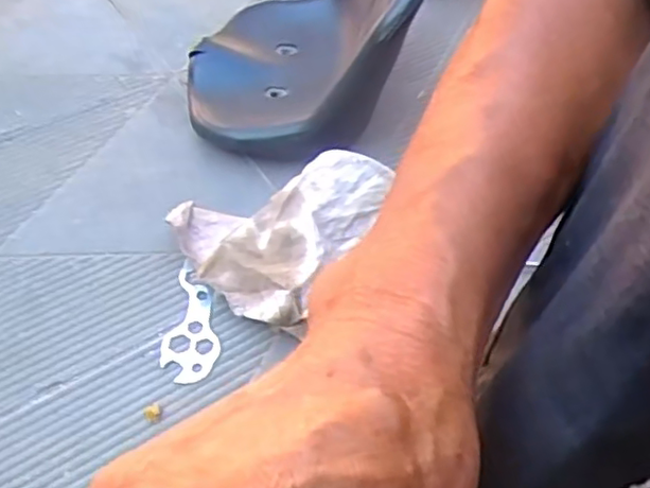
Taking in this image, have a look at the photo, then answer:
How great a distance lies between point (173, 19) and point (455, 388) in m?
0.71

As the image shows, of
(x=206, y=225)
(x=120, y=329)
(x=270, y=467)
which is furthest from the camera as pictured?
(x=206, y=225)

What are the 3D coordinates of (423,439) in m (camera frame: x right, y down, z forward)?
(0.021, 0.042, 0.142)

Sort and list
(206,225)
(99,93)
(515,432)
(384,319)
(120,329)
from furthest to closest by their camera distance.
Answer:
(99,93) → (206,225) → (120,329) → (515,432) → (384,319)

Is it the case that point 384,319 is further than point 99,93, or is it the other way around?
point 99,93

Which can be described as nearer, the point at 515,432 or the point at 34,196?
the point at 515,432

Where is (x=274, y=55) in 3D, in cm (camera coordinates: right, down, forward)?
(-5.4, -20.0, 70.9)

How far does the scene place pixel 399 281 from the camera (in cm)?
17.5

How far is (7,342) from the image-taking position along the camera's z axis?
505 millimetres

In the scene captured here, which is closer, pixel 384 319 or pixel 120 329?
pixel 384 319

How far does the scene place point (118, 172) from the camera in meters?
0.62

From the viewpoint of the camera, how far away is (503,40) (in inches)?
9.42

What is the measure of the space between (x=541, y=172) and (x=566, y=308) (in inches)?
2.01

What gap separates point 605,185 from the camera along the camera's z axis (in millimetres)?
204

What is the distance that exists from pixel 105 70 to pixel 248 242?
0.30m

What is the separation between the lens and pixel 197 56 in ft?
2.17

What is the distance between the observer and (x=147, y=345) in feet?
1.70

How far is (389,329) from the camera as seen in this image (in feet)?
0.53

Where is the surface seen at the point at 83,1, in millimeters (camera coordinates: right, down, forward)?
(-279, -279, 769)

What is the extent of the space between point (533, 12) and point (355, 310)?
0.14 m

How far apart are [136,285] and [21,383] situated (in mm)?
113

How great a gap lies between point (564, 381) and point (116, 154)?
53.8cm

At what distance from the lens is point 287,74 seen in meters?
0.68
